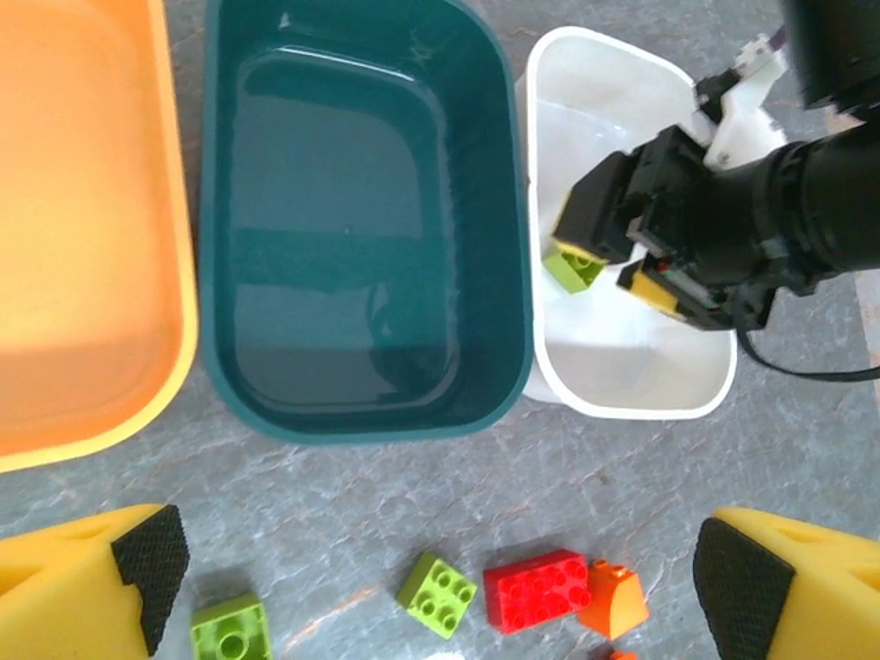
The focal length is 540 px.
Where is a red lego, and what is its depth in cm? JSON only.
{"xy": [532, 591], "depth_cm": 31.5}
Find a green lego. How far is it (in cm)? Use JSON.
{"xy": [435, 594], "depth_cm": 29.4}
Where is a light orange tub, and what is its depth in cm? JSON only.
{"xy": [96, 250], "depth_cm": 26.3}
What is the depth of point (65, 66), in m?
0.269
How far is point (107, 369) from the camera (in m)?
0.258
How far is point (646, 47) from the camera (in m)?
0.465
